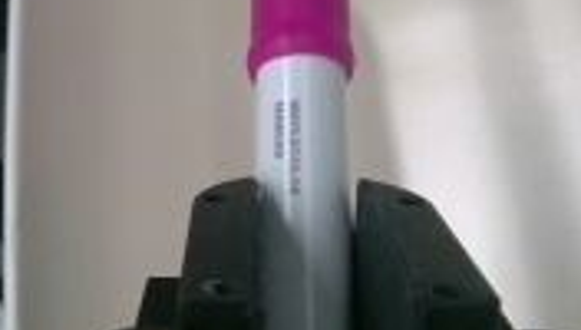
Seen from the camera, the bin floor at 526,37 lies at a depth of 233 mm.
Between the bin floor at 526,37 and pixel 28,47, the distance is 165 mm.
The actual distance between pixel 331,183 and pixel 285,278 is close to 17 mm.
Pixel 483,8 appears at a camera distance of 238 mm.
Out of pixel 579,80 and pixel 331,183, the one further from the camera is pixel 579,80.
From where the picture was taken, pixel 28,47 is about 119 mm away.
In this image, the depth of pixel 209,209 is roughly 94 mm.
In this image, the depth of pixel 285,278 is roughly 94 mm.
